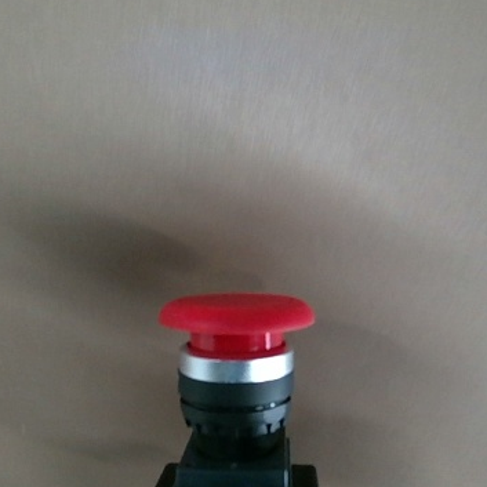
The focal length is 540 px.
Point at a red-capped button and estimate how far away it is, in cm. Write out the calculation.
Location: (233, 326)
Endpoints: (163, 325), (309, 325)
Size in pixels = 309 - 163 = 146 px
Real size ≈ 3.7 cm
Distance = focal length * real size / size in pixels = 540 * 3.7 / 146 = 13.7 cm
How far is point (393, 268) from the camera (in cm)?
17.5
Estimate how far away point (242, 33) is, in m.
0.155
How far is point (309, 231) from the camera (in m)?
0.170
